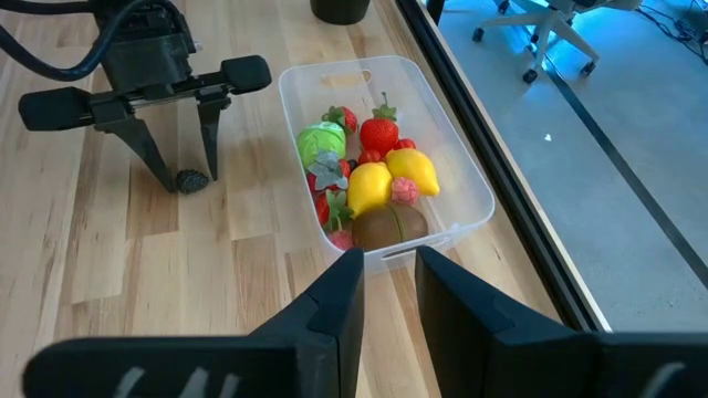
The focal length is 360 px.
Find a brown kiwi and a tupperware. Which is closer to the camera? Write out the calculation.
Brown kiwi: pixel (386, 226), depth ≈ 29.8 cm
Tupperware: pixel (465, 189), depth ≈ 33.0 cm
Comparison: 29.8 < 33.0
Closer to the camera: brown kiwi
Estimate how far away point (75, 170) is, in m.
0.337
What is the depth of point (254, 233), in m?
0.327
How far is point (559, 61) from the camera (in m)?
1.959
